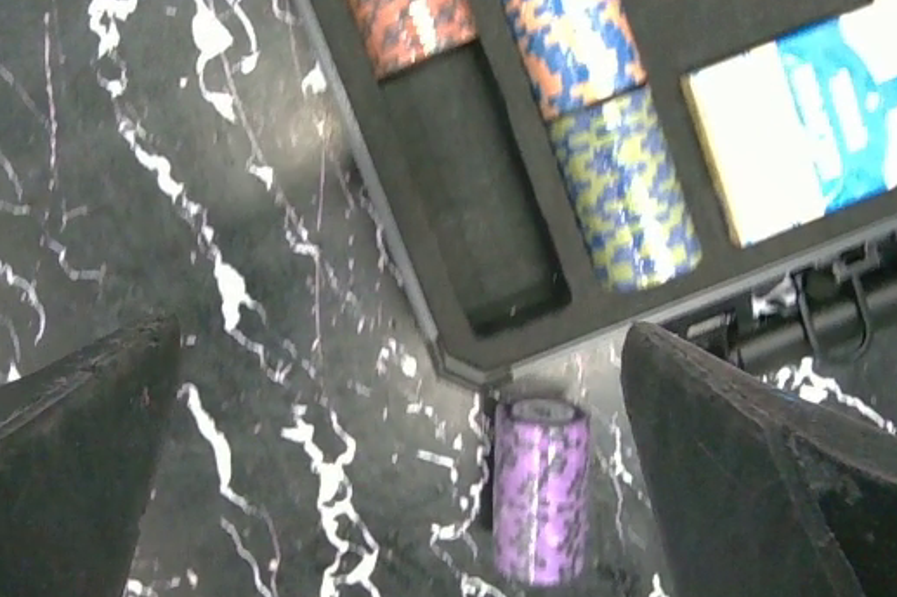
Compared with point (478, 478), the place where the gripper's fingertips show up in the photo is higher.
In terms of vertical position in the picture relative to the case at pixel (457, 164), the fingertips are further down.
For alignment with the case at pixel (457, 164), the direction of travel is right.
